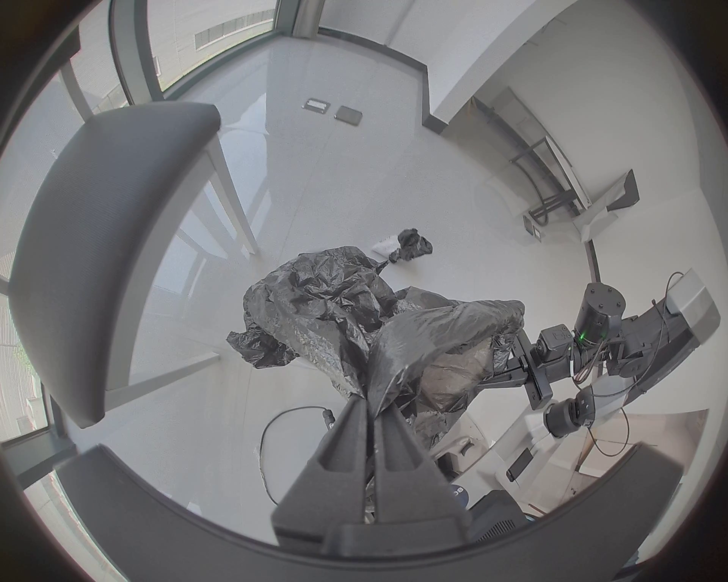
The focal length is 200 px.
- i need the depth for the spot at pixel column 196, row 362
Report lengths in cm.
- It's about 33.1 cm away.
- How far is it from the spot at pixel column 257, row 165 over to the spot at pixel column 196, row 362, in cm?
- Around 66.7 cm, point to point.
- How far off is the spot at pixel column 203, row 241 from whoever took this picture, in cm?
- It's 49.2 cm away.
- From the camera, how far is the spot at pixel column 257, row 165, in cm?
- Roughly 58.6 cm.
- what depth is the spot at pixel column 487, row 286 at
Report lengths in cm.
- It's about 86.0 cm away.
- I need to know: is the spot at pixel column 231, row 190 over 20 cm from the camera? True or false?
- true
